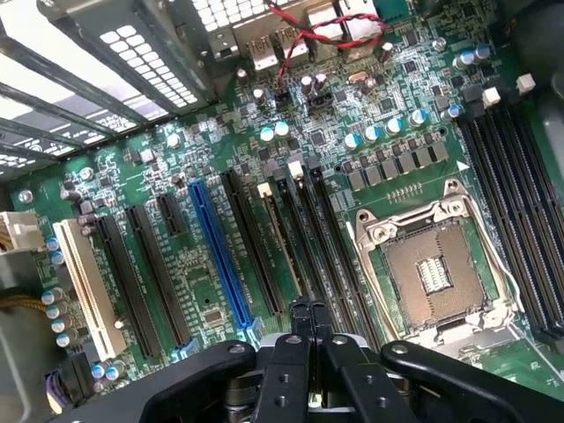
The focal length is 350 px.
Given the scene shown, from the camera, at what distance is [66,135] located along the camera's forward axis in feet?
0.609

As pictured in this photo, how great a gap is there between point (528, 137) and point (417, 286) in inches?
4.28

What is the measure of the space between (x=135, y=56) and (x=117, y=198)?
10.4cm

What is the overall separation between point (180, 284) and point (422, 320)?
14.8 cm

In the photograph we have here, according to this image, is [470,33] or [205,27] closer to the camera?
[205,27]

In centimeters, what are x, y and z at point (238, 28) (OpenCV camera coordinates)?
(-2.2, -9.5, 17.6)

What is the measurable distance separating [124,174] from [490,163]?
0.729 feet

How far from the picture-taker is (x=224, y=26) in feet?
0.567

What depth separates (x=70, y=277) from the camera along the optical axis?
0.212 m

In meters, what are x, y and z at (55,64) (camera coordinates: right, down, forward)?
(-0.083, -0.055, 0.126)

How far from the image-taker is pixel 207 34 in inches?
6.89

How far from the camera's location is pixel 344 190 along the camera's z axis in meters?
0.209

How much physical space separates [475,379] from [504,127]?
16.8cm

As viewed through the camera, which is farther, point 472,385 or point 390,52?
point 390,52

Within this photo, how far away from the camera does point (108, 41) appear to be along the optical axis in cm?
12.0

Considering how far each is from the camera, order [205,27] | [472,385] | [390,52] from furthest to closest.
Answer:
[390,52], [205,27], [472,385]

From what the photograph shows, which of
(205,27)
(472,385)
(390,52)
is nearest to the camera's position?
(472,385)

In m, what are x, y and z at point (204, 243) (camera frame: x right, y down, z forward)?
(-0.048, 0.017, 0.213)

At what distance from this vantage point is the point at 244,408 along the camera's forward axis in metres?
0.098

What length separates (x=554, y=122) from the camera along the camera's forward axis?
20.0 cm

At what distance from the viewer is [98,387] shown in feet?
0.669

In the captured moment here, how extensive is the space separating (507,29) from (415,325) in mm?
183
